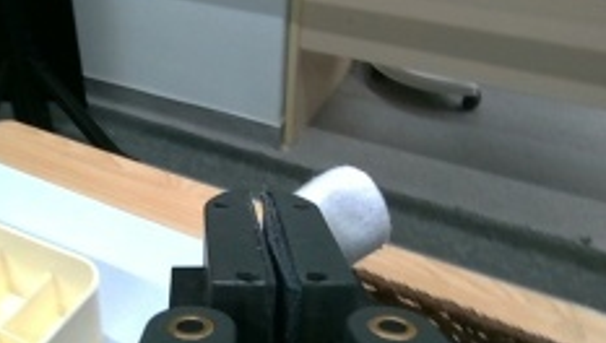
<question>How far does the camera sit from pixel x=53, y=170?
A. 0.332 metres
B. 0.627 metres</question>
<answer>B</answer>
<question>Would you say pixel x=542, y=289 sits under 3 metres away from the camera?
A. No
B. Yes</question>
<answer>B</answer>
